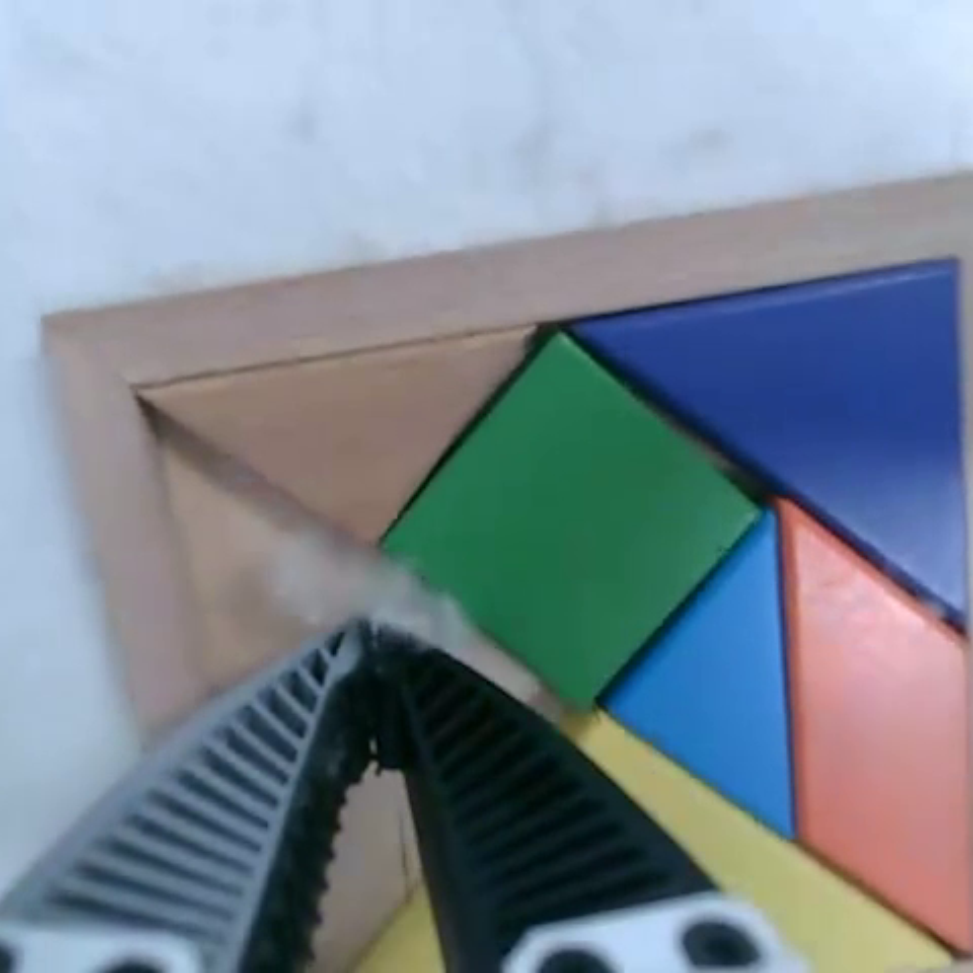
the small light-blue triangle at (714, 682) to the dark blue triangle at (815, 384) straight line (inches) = 1.5
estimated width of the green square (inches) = 1.3
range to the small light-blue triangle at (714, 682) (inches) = 4.5
